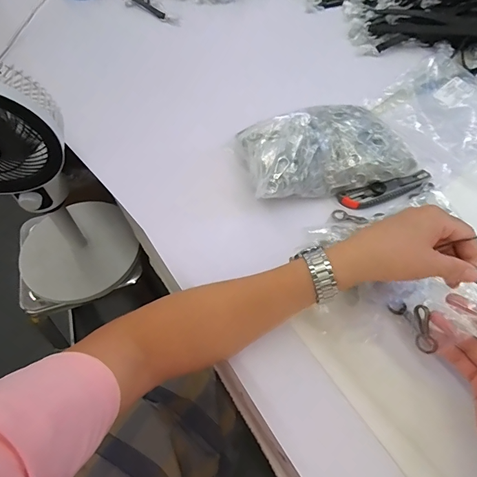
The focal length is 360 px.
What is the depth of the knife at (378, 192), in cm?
54.4
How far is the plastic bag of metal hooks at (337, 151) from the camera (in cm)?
55.0
